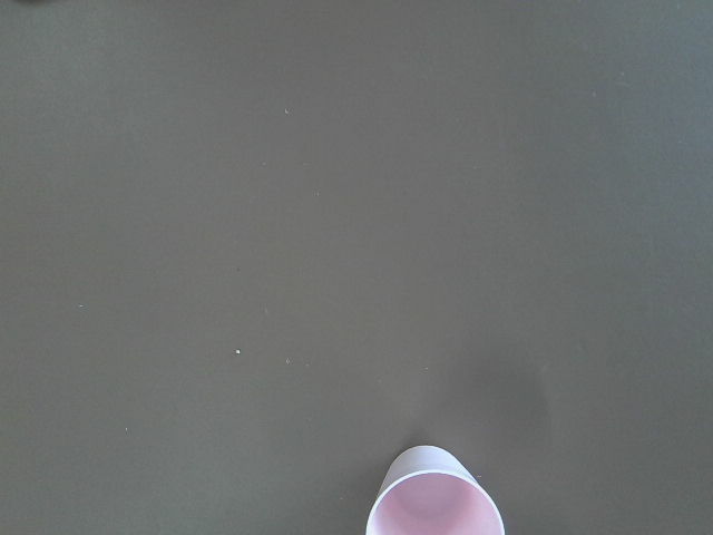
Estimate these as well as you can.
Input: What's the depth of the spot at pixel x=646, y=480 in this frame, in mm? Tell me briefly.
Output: Roughly 357 mm from the viewpoint.
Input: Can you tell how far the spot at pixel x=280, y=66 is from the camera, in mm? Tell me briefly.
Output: Estimated at 386 mm.
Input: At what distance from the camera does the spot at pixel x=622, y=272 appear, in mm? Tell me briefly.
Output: Roughly 363 mm from the viewpoint.
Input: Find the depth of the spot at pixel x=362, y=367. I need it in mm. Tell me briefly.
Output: Estimated at 373 mm.
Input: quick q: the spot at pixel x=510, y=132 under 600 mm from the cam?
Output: Yes.
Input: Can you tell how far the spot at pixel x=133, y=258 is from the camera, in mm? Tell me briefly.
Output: Somewhere near 388 mm.
